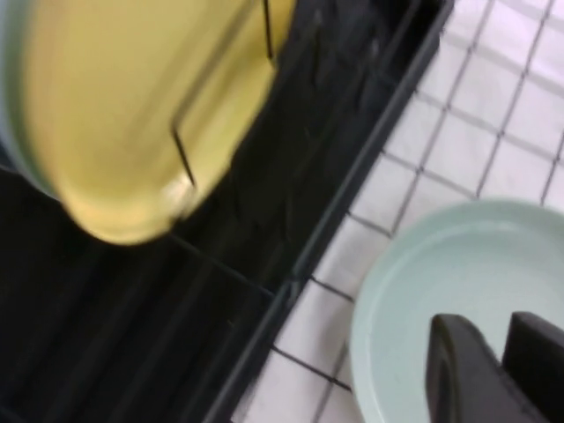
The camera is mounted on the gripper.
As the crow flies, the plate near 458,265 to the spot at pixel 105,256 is 21cm.
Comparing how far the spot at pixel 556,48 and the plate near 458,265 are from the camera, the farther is the spot at pixel 556,48.
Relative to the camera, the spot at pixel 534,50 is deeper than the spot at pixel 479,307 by 7cm.
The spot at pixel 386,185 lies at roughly 34cm from the camera.
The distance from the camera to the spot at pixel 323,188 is 33cm.
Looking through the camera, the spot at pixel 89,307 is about 30cm away.
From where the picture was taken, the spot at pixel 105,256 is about 30cm away.
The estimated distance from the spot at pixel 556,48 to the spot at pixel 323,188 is 21cm.
